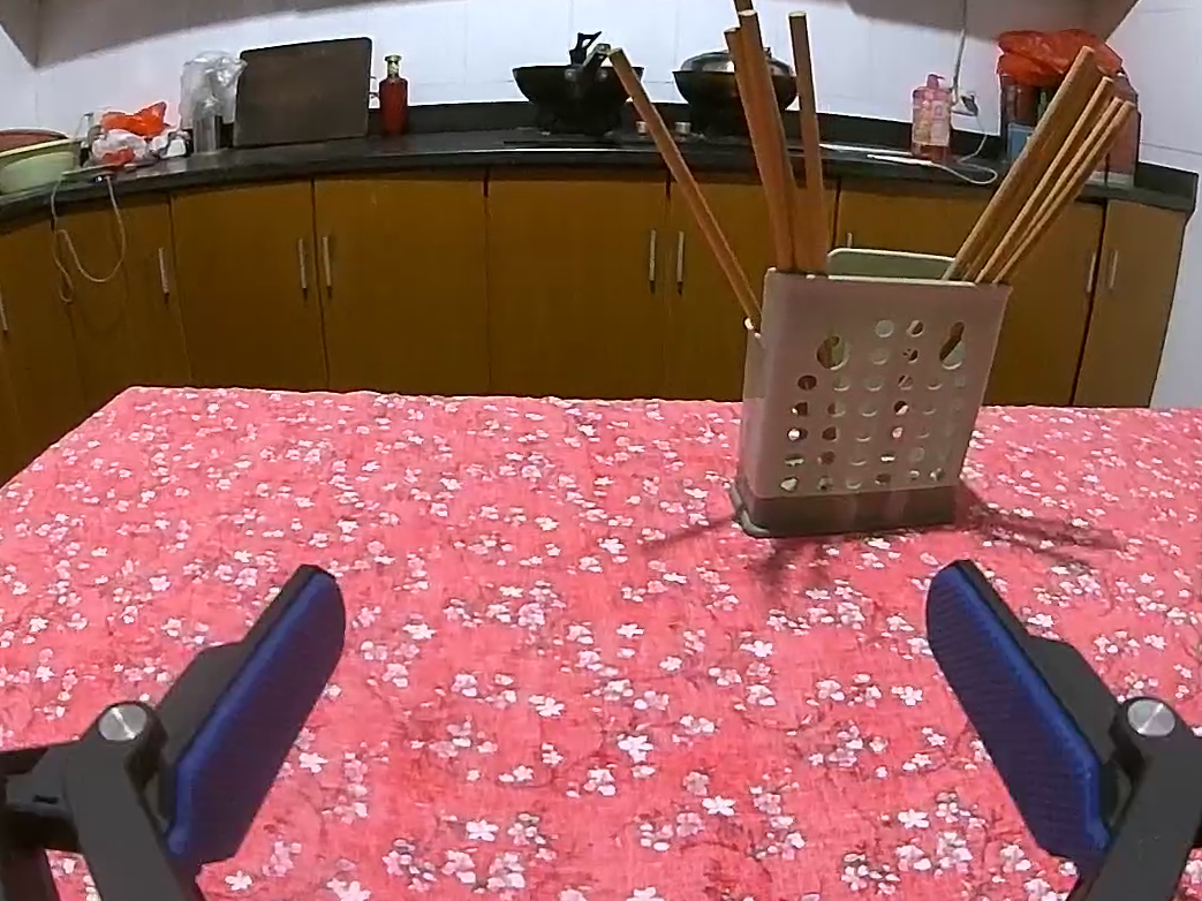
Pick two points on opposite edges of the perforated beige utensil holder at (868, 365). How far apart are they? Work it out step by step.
True size ≈ 15.6 cm
Edges: (857, 531), (885, 252)
Size in the image = sqrt((885 - 857)^2 + (531 - 252)^2) = 280 px
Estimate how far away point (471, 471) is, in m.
0.419
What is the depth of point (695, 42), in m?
1.844
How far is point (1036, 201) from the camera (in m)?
0.297
